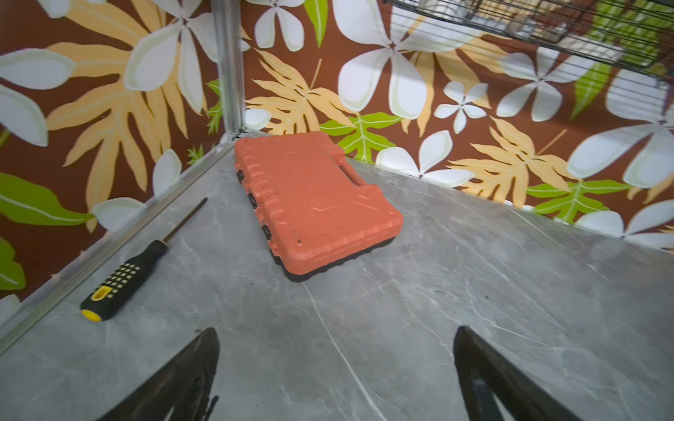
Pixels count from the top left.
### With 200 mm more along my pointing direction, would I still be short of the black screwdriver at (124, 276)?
No.

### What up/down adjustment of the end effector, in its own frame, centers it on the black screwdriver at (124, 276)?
86 mm down.

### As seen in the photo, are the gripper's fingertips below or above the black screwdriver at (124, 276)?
Below.

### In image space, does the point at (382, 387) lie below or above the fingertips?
Below.

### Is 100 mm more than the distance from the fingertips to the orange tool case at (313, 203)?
No.

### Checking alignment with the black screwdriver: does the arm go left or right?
left

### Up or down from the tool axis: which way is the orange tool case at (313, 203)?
Down.

